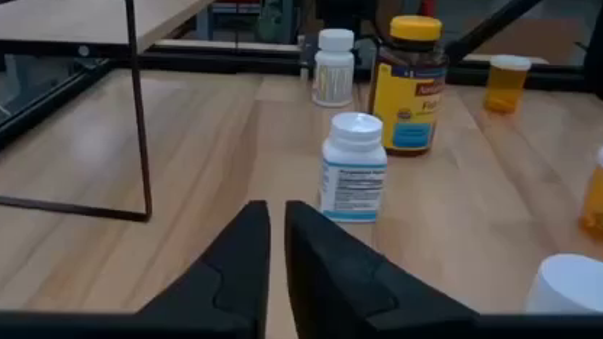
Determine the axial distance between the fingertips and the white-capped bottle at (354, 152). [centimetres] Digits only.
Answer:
24.0
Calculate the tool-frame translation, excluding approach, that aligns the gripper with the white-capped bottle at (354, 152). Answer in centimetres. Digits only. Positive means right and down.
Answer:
(7.7, 7.3)
